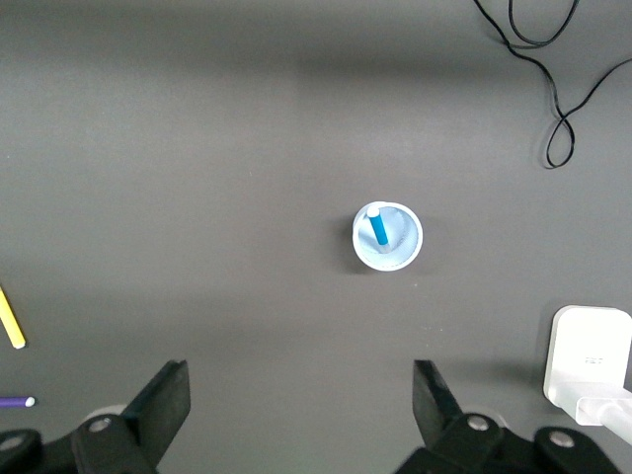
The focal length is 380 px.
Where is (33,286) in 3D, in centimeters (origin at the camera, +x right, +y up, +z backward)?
(-46.1, -7.8, -61.1)

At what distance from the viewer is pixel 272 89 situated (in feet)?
1.852

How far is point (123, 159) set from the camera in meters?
0.581

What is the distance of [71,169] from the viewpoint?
1.915 feet

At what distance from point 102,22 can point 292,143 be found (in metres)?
0.329

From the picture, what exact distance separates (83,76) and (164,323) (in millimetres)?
396

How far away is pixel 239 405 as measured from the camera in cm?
63.4

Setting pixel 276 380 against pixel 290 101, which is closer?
pixel 290 101

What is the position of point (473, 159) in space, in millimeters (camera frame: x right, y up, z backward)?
(234, 119, -575)

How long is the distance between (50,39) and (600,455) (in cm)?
74.2

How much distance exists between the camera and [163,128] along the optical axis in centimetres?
57.4

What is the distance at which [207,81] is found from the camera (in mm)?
564

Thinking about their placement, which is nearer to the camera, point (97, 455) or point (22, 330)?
point (97, 455)

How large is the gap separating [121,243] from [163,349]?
183 mm

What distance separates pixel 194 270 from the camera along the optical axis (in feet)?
1.979

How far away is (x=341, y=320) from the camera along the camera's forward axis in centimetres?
61.2

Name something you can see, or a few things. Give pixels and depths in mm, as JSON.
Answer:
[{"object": "blue marker", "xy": [377, 227], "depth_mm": 508}]

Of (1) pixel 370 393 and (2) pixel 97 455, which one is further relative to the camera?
(1) pixel 370 393
